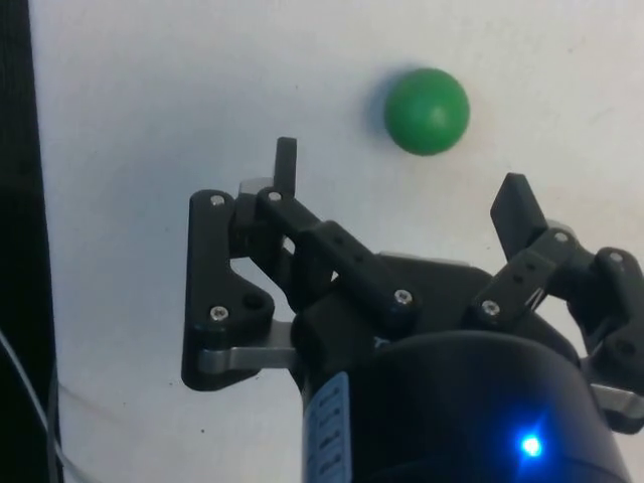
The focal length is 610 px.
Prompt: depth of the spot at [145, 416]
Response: 514 millimeters

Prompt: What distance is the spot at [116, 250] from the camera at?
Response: 410 millimeters

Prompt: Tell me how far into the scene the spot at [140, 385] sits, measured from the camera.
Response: 492 millimeters

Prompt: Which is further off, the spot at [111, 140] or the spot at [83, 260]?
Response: the spot at [83, 260]

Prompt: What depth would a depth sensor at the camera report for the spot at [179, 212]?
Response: 389 millimeters

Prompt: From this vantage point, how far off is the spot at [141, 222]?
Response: 396 millimeters

